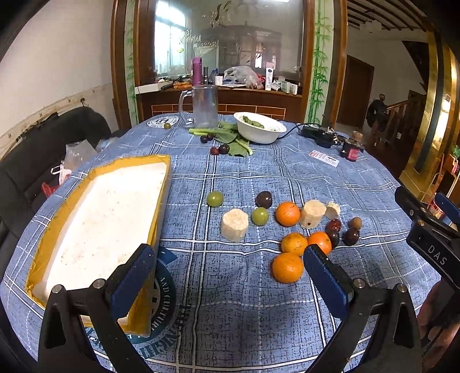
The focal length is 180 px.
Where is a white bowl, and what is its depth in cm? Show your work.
Location: (266, 135)
Edge pixels: (236, 123), (281, 134)
Size in pixels = sqrt((281 - 236)^2 + (134 - 123)^2) = 46 px
Physical size: about 11.9 cm
Depth = focal length * physical size / size in pixels = 180 * 11.9 / 46 = 46.6 cm
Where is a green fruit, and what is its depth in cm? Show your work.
Location: (259, 217)
Edge pixels: (253, 222), (267, 211)
Size in pixels = sqrt((267 - 253)^2 + (222 - 211)^2) = 18 px
Physical size: about 2.5 cm
Depth = focal length * physical size / size in pixels = 180 * 2.5 / 18 = 25.0 cm
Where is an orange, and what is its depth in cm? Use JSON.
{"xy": [286, 266], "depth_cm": 16.6}
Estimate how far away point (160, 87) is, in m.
1.006
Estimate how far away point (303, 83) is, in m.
0.934
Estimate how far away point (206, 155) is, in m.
0.383
